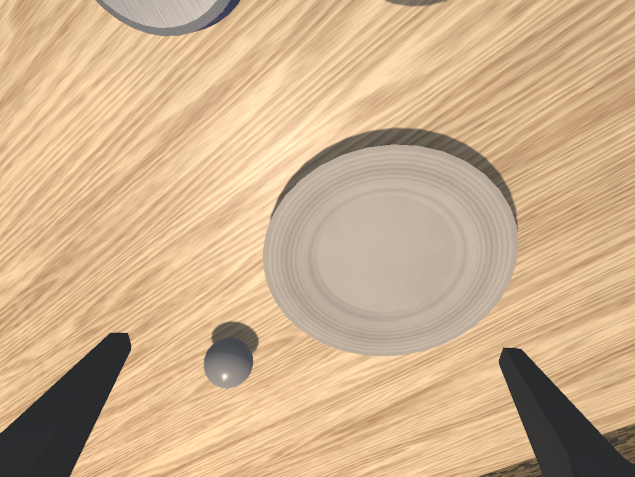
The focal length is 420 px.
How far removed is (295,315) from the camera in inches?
12.61

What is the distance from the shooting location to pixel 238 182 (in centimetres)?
28.0

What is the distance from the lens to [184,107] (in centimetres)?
25.6

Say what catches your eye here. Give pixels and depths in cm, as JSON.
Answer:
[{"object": "ball", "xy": [228, 363], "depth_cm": 32.2}, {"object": "plate", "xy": [390, 250], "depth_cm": 29.8}]

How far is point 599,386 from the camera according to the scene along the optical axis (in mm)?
365

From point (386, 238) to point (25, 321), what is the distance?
0.312 metres

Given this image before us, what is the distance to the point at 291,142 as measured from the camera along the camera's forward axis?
265 mm

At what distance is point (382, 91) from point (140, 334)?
27.7 centimetres

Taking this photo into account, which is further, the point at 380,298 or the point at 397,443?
the point at 397,443

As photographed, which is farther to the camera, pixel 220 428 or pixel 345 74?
pixel 220 428

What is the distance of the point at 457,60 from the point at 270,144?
4.76 inches

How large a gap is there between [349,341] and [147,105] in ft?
0.732

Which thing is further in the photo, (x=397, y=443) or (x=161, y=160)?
(x=397, y=443)

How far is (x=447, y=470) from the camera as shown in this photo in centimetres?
44.0

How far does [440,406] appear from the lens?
1.274 ft

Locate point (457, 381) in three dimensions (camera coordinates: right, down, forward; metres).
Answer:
(0.125, 0.127, 0.370)

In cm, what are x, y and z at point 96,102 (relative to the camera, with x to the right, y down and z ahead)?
(-13.6, -8.4, 25.7)

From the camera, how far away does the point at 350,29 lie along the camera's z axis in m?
0.230
